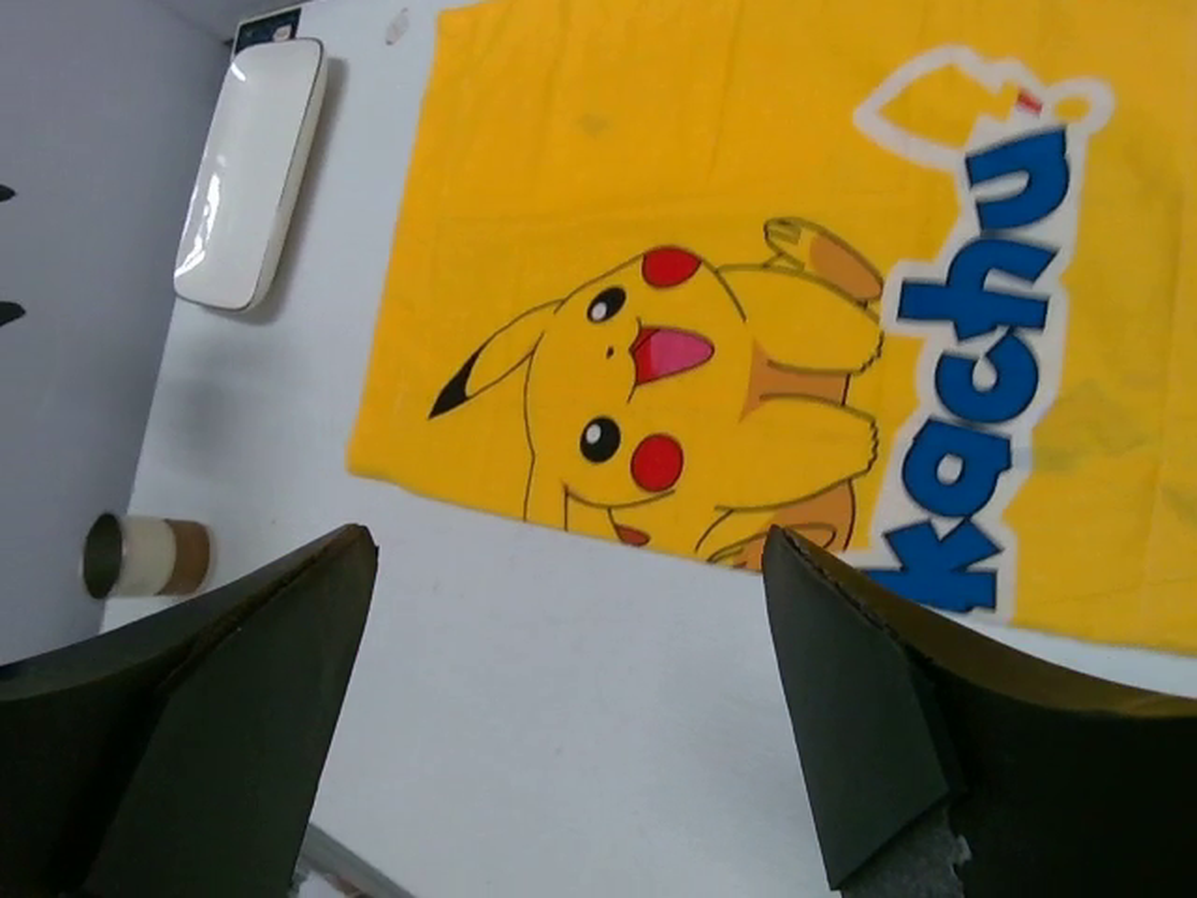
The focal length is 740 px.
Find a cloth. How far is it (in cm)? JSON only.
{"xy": [833, 272], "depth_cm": 39.4}
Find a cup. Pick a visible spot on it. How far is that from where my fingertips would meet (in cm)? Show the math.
Where the fingertips would meet: at (567, 541), depth ≈ 14.9 cm
Cup: at (135, 556), depth ≈ 60.6 cm
Ahead = object depth - fingertip depth = 60.6 - 14.9 = 45.7 cm
Right of the fingertips ≈ -38.1 cm
Down from the fingertips ≈ 6.4 cm
Total distance = sqrt(ahead^2 + right^2 + down^2) = sqrt(45.7^2 + (-38.1)^2 + 6.4^2) = 59.8 cm
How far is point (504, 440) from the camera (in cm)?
50.2
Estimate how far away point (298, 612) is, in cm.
11.3
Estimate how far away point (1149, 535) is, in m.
0.306
